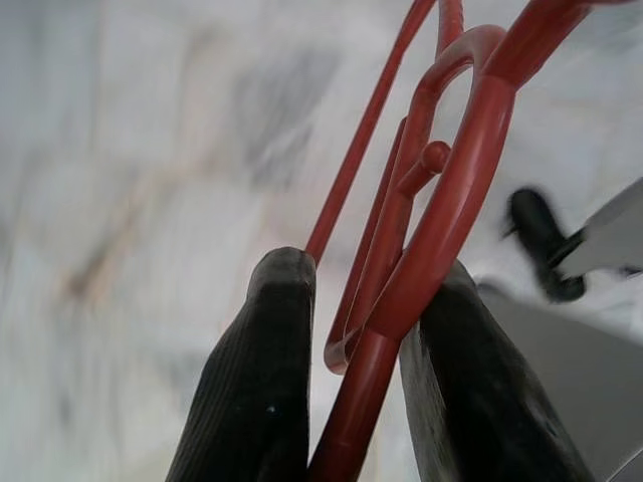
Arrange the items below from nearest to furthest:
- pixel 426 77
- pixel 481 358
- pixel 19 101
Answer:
pixel 481 358 < pixel 426 77 < pixel 19 101

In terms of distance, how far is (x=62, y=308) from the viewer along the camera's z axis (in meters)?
0.712

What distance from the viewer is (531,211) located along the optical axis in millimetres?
627

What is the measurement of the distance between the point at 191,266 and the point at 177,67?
0.348 metres

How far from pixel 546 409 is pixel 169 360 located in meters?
0.723

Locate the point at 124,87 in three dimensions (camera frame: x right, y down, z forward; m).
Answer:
(-0.376, -0.285, 0.760)

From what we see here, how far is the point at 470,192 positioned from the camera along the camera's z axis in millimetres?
63

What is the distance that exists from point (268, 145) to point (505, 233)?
1.344 feet

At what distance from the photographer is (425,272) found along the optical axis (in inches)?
2.59

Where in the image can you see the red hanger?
[401, 302]

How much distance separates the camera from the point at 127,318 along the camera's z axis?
698 mm

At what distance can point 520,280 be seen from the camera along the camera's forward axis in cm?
65.4

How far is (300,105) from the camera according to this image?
2.204 feet

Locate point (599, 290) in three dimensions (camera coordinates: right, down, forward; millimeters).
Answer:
(436, 80, 649)

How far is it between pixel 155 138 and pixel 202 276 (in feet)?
0.846

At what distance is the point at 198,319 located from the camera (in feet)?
2.254

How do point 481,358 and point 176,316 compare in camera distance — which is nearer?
point 481,358

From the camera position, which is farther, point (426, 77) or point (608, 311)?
point (608, 311)
